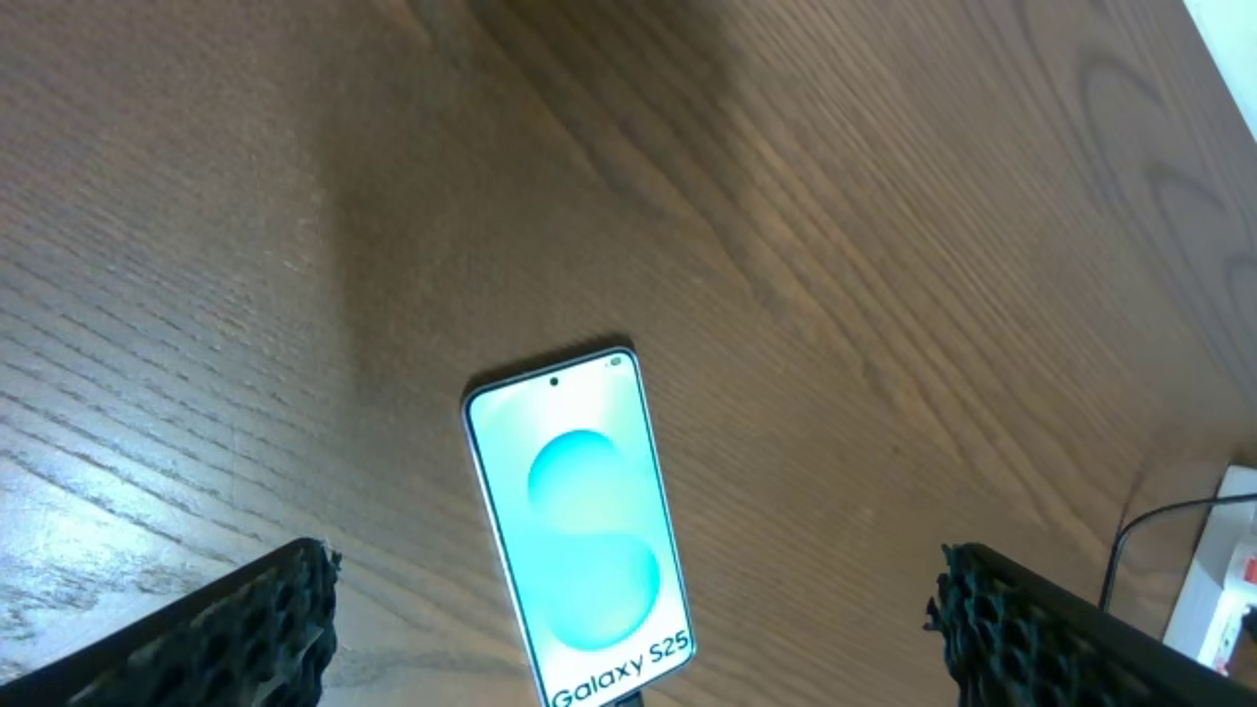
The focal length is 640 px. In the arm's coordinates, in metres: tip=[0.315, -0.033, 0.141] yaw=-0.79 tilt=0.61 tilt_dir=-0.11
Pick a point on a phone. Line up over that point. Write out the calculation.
Phone: at (560, 438)
Spot straight below the gripper: (429, 414)
Error right in the image ≈ 0.046 m
Error up in the image ≈ -0.012 m
Image right, in the arm's axes = (cos(yaw), sin(yaw)) = (cos(-0.79), sin(-0.79)) = (0.704, -0.710)
Image up, in the arm's axes = (-sin(yaw), cos(yaw)) = (0.710, 0.704)
Move = error right × image right + error up × image up = 0.046 × (0.704, -0.710) + (-0.012) × (0.710, 0.704) = (0.024, -0.041) m
New position = tip + move = (0.315, -0.033) + (0.024, -0.041) = (0.339, -0.074) m
Distance to move = √(0.024² + (-0.041)²) = 0.048 m
Lined up before moving (within 0.02 m)? 0.048 ≥ 0.02, so no
